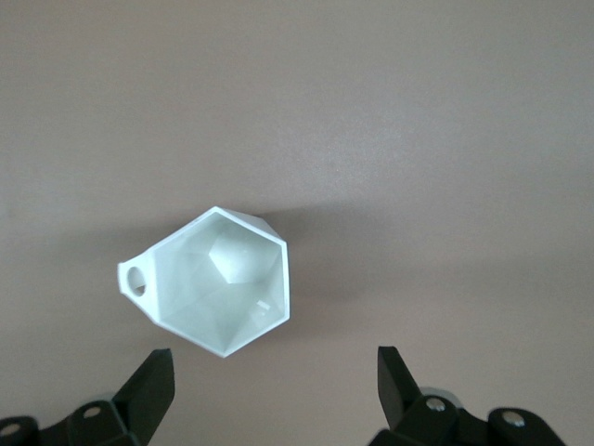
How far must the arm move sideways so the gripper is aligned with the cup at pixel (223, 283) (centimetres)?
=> 5.0cm to the left.
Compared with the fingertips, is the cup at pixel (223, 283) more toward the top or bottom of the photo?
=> The cup at pixel (223, 283) is nearer the top of the photo than the fingertips.
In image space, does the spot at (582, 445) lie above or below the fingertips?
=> In the image, the spot at (582, 445) is below the fingertips.
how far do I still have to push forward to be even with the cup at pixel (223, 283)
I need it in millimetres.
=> Close to 131mm.
